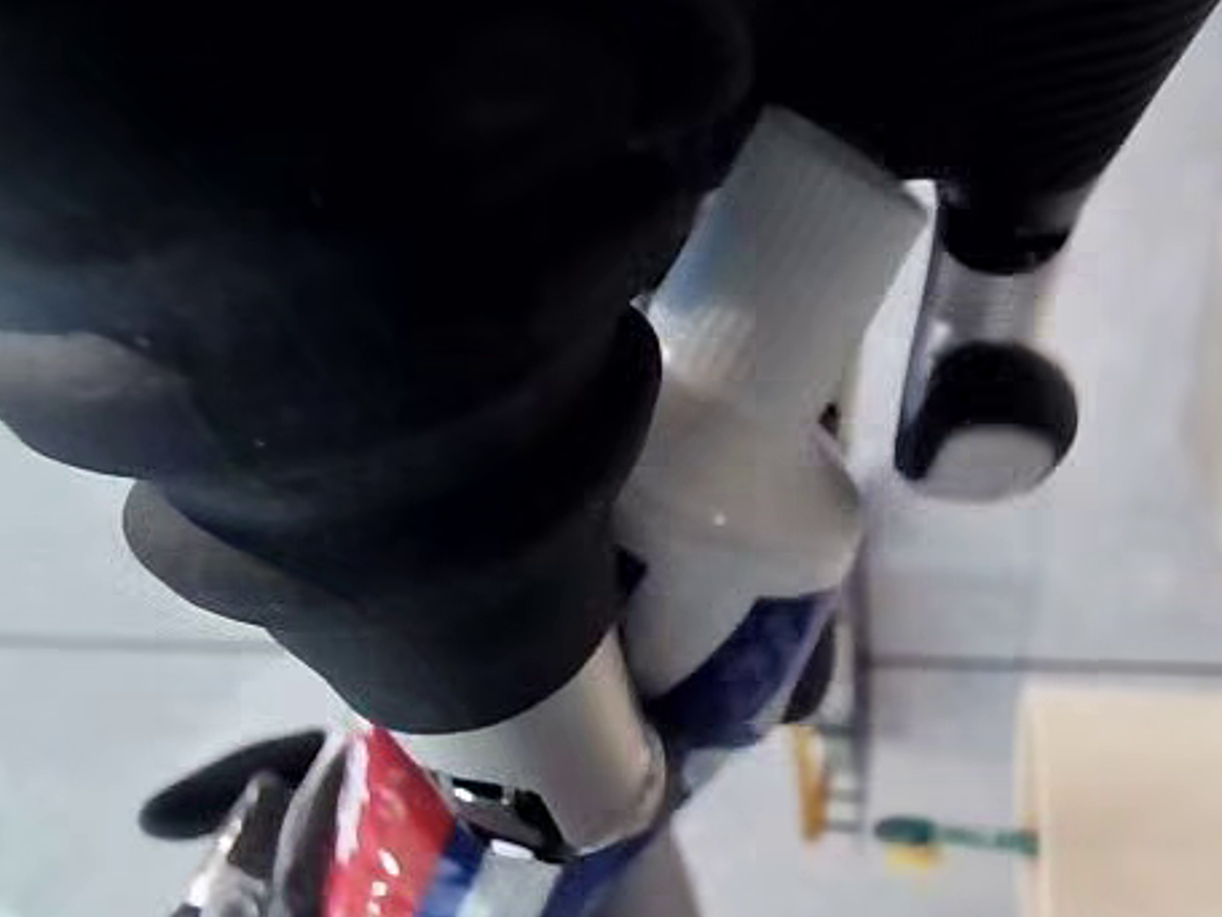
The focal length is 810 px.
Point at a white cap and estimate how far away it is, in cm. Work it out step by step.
Location: (783, 274)
Edges: (716, 392), (855, 150)
Span in the image = √((855 - 716)² + (392 - 150)²) = 279 px
Actual span ≈ 2.7 cm
Depth = focal length · actual span / span in the image = 810 · 2.7 / 279 = 7.8 cm
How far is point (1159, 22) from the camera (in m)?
0.066
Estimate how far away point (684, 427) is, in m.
0.087
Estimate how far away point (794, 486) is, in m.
0.092
